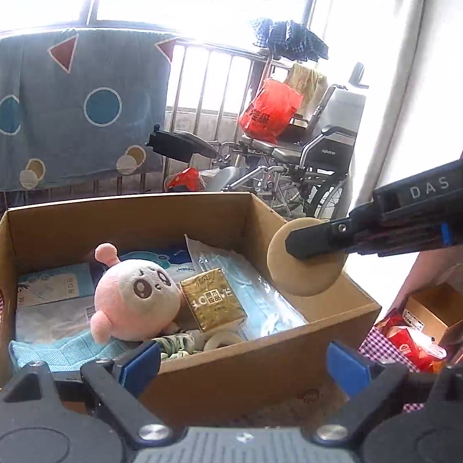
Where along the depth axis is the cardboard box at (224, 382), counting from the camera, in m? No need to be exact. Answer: 0.23 m
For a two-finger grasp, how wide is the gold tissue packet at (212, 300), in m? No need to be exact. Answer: 0.05 m
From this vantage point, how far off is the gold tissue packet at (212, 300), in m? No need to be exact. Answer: 0.33 m
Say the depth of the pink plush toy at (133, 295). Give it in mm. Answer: 271 mm
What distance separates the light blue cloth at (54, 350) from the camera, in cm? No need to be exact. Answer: 24 cm
